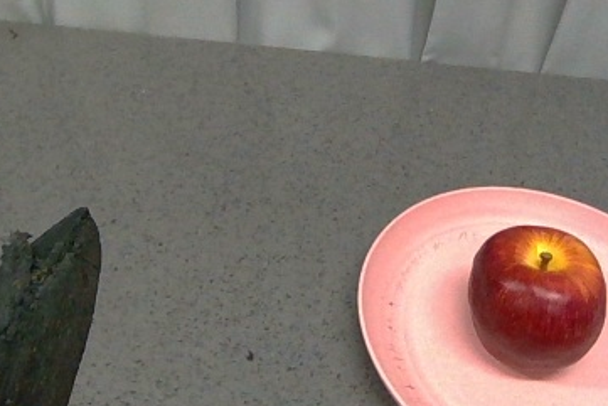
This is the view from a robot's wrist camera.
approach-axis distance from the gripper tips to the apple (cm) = 19
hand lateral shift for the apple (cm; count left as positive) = -11
